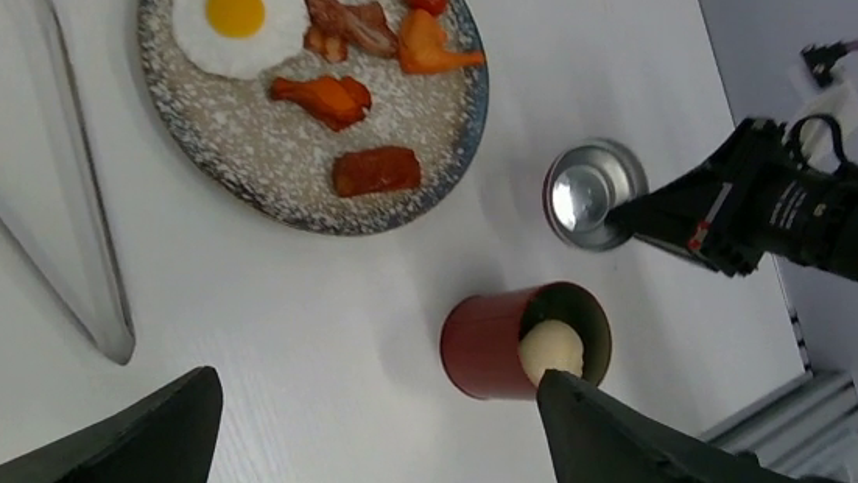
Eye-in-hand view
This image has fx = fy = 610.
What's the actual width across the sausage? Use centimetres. 3.2
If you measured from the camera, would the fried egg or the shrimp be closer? fried egg
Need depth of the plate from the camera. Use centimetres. 42.4
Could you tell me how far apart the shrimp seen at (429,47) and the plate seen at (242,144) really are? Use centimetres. 16.9
